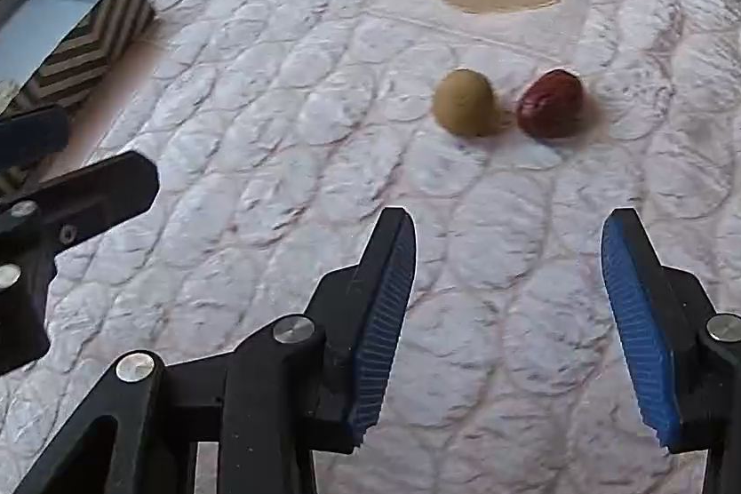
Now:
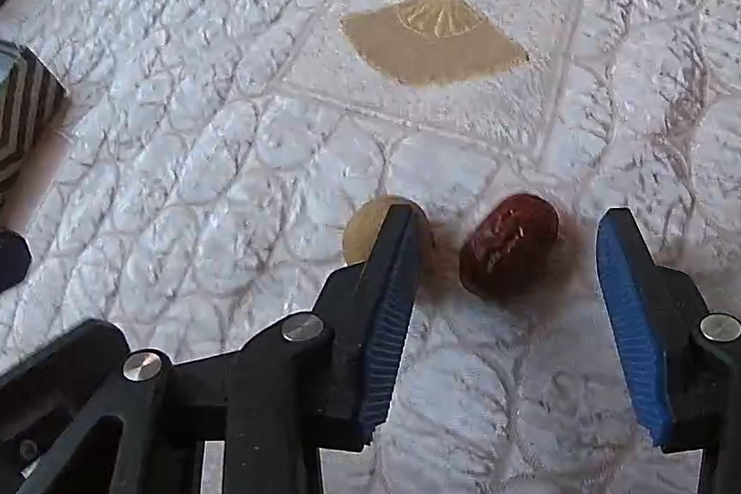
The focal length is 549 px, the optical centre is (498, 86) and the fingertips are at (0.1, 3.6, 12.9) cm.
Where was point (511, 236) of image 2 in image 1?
[554, 90]
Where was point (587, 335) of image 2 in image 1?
[605, 169]
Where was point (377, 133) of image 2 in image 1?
[450, 42]
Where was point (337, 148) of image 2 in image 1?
[420, 50]
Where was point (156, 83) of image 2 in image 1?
[254, 8]
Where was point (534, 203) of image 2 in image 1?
[565, 77]
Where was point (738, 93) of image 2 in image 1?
[706, 31]
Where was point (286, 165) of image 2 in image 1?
[377, 60]
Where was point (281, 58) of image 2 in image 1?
out of view
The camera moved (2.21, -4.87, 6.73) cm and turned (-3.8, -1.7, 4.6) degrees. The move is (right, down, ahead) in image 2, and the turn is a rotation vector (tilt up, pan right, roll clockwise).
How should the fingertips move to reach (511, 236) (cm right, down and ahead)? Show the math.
Same point in image 1: (554, 90)
Lens distortion: small
Corrected for the turn = (554, 90) rotated by (3.8, 1.7, -4.6) degrees = (569, 48)
Disparity in y = 48 − 236 = -188 px
Pixels from centre = 48 − 86 = -38 px
Depth = (focal length × move down − pixels from centre × move ahead) / disparity = (549 × (-4.87) − (-38) × 6.73) / (-188) = (-2673.63 − (-255.74)) / (-188) = -2417.89 / (-188) = 12.9 cm
Right of the camera = (x − centre x) × depth / focal length = (511 − 498) × 12.9 / 549 = 0.3 cm
Down from the camera = (y − centre y) × depth / focal length = (236 − 86) × 12.9 / 549 = 3.5 cm
From the fingertips = (right, down, depth) − fingertips = (0.3, 3.5, 12.9) − (0.1, 3.6, 12.9) = (0.2, -0.1, 0.0) cm
Would closing now pinch that exact spot? yes
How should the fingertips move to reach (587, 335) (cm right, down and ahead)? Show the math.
Same point in image 1: (605, 169)
Lens distortion: too large to triangulate
Depth by eye ≈ 12.2 cm
Right of the camera ≈ 2.2 cm
Down from the camera ≈ 6.0 cm
From the fingertips = (right, down, depth) − fingertips = (2.2, 6.0, 12.2) − (0.1, 3.6, 12.9) = (2.1, 2.4, -0.7) cm
Would closing now pinch that exact spot? no
